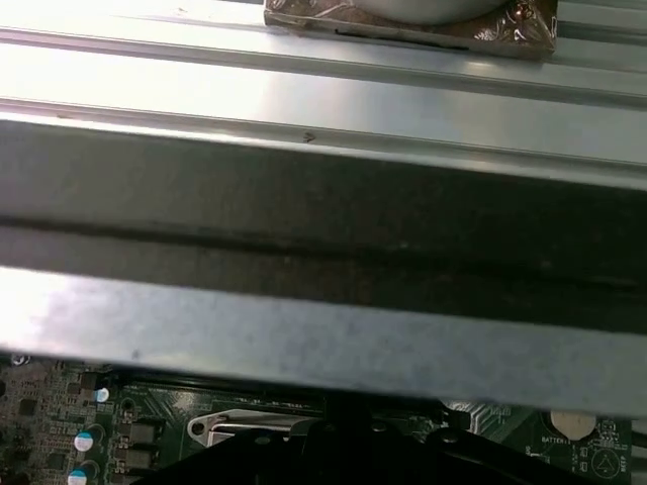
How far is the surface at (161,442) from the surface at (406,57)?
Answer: 228 mm
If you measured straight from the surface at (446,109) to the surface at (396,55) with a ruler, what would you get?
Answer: 41 mm
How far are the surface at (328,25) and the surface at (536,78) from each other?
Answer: 119 mm
